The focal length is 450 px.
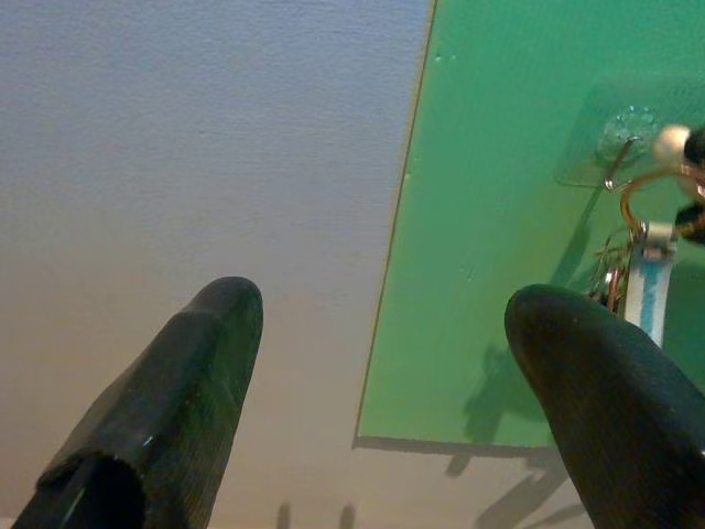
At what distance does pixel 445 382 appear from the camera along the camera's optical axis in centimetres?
37.9

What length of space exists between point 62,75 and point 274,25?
0.355ft

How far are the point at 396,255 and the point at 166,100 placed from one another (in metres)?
0.15

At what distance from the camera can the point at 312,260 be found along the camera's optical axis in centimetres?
29.7

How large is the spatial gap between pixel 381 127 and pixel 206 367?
19.0cm

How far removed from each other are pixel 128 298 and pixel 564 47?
0.31m

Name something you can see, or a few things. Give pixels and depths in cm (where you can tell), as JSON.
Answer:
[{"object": "hook", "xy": [628, 132], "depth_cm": 22.5}, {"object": "keys", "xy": [633, 270]}]

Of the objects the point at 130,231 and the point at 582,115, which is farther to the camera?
the point at 130,231

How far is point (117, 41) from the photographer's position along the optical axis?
20.5 cm

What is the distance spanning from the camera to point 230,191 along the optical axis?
0.856 ft

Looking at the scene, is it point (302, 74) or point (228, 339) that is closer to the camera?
point (228, 339)

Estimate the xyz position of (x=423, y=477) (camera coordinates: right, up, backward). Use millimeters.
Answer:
(81, -258, -539)

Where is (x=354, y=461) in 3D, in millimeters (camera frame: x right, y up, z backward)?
(-2, -224, -507)

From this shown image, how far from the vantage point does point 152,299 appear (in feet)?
1.07

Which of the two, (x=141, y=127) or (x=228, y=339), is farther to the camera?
(x=141, y=127)

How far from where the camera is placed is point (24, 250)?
29.5 centimetres

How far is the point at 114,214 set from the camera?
10.77 inches

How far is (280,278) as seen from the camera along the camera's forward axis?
30.9cm
